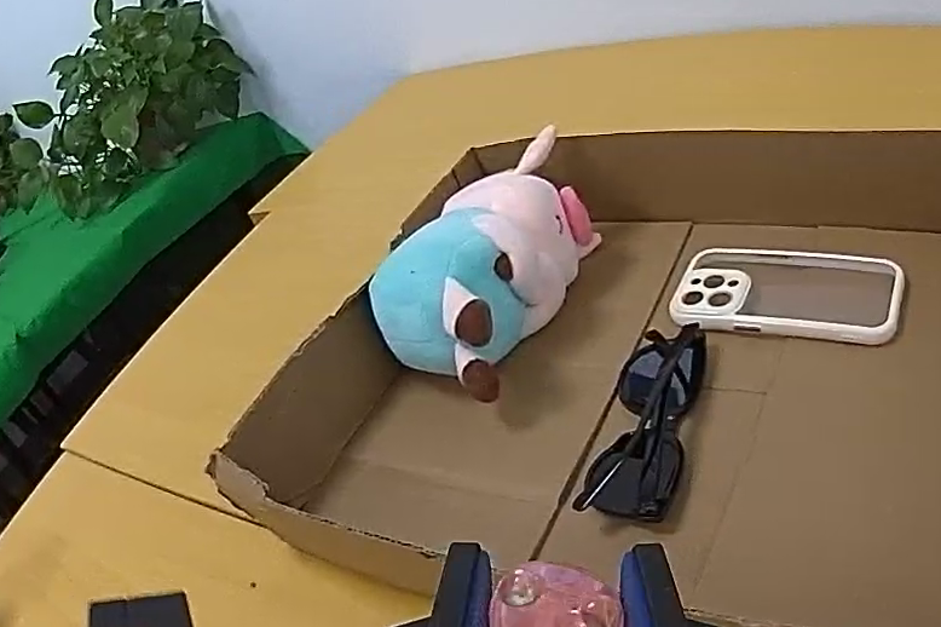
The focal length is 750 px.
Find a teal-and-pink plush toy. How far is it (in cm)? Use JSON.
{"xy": [480, 287], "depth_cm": 44.9}
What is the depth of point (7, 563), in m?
0.54
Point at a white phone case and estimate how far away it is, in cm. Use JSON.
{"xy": [789, 295], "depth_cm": 46.5}
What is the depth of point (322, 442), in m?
0.47
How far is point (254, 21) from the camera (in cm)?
115.8
